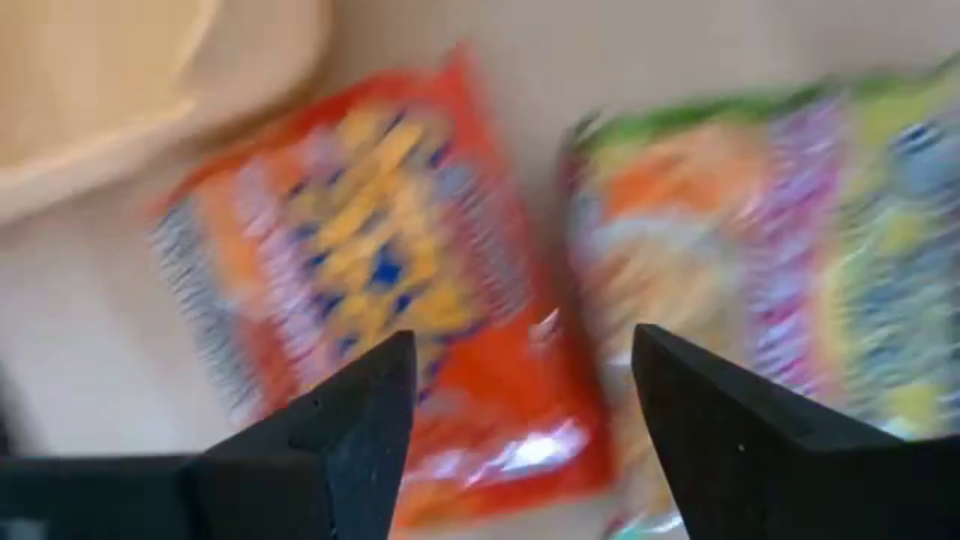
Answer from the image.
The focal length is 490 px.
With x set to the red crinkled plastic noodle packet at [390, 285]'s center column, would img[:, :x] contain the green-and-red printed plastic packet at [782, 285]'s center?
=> no
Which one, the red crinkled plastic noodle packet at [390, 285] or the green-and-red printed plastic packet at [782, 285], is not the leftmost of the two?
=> the green-and-red printed plastic packet
